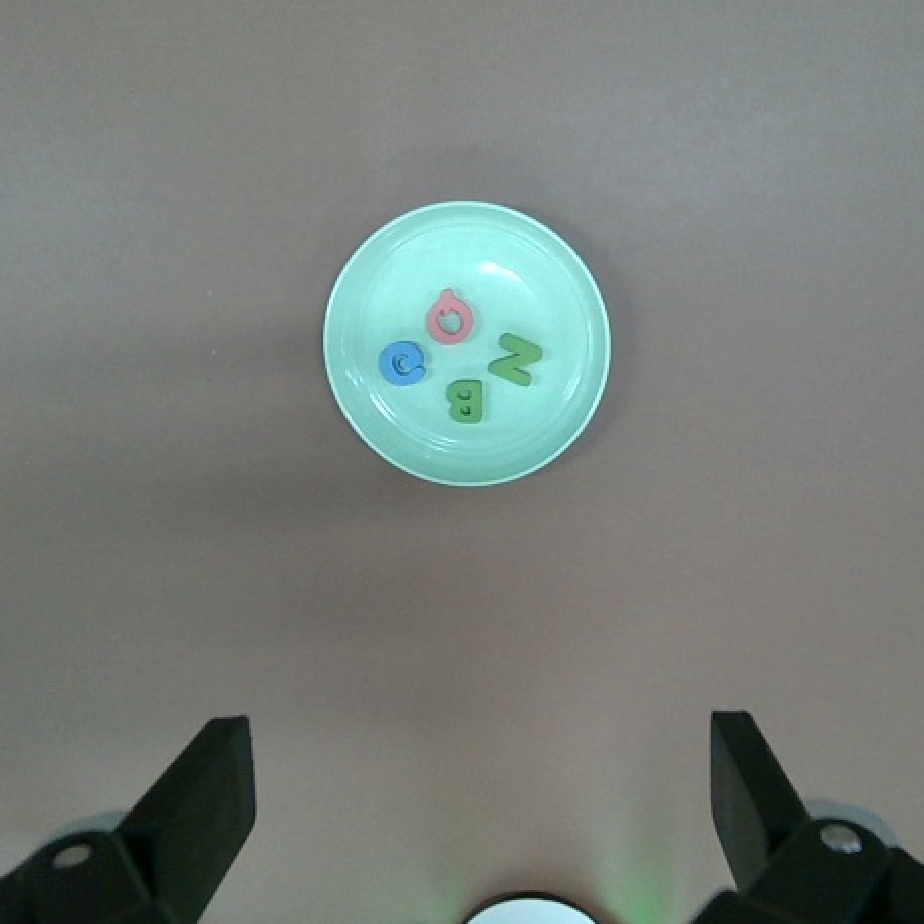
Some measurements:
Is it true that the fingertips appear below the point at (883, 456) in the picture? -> yes
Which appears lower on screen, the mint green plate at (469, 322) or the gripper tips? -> the gripper tips
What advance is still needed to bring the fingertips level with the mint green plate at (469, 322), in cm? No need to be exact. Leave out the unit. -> 40
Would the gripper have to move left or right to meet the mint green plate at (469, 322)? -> left
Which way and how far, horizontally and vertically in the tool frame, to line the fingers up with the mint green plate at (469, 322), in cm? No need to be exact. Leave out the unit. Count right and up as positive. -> -3, 10
